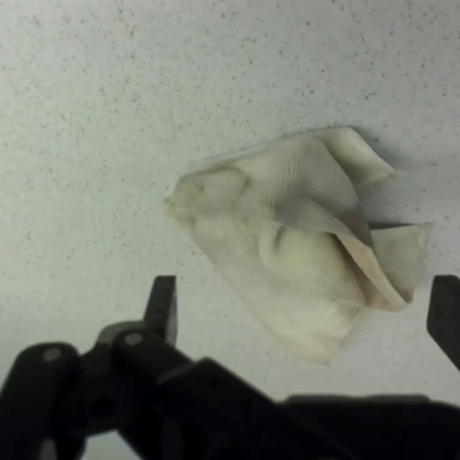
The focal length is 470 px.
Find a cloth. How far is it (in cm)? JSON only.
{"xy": [291, 255], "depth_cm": 28.3}
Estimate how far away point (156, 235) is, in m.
0.352
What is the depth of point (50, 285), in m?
0.398
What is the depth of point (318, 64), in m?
0.264
